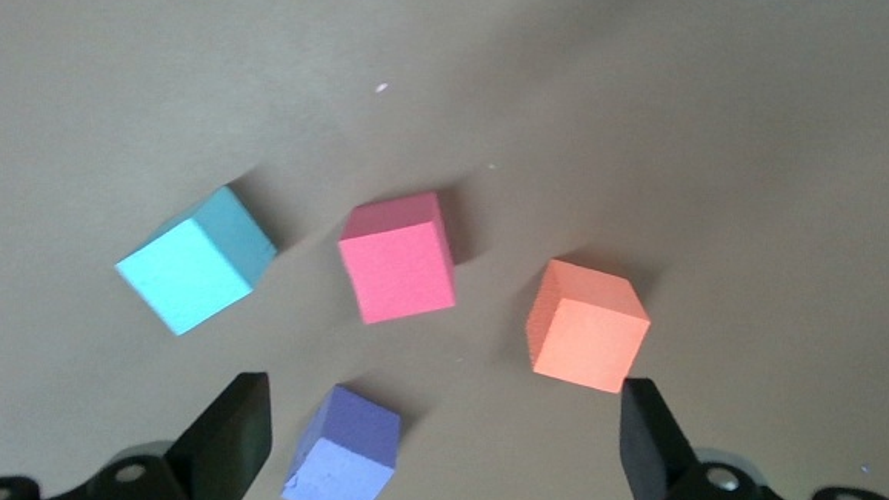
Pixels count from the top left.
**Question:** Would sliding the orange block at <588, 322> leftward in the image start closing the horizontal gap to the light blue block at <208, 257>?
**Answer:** Yes

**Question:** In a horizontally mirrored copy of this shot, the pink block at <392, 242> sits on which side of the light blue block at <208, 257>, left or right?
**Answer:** Left

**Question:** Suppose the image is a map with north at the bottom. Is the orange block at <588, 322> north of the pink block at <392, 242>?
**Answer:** Yes

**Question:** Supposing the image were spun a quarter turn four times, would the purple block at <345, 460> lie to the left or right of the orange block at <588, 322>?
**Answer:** Left

